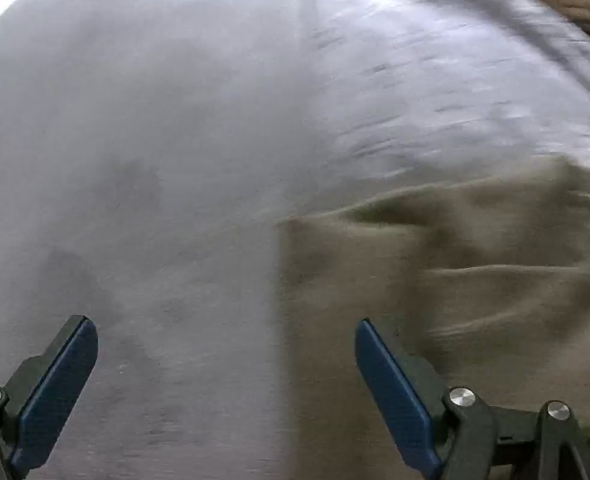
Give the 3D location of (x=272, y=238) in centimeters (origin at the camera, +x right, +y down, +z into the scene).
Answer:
(-1.1, -0.1, 18.4)

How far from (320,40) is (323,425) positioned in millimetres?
278

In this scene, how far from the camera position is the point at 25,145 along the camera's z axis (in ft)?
0.640

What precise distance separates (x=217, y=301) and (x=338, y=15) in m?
0.292

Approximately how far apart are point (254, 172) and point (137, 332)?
0.340ft

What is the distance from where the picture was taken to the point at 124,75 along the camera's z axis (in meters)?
0.227

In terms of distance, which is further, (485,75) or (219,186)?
(485,75)

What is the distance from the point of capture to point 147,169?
0.625ft

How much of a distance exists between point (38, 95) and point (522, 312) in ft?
1.101

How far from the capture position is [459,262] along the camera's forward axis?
16.7 cm

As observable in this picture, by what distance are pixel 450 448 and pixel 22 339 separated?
17.9 centimetres

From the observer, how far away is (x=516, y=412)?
76 millimetres

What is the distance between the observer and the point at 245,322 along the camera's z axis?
16.0 cm

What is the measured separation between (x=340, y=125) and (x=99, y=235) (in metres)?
0.161

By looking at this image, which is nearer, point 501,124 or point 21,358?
point 21,358

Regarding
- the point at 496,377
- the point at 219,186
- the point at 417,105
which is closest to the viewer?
the point at 496,377

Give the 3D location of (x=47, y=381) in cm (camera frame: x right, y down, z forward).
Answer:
(-5.8, 3.6, 7.1)

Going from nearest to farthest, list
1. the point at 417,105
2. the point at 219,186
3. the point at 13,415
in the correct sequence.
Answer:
the point at 13,415 → the point at 219,186 → the point at 417,105

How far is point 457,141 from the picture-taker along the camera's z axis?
9.71 inches

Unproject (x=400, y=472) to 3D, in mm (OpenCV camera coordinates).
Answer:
(48, 97, 130)

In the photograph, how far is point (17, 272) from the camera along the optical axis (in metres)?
0.155

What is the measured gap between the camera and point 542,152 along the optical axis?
244 mm
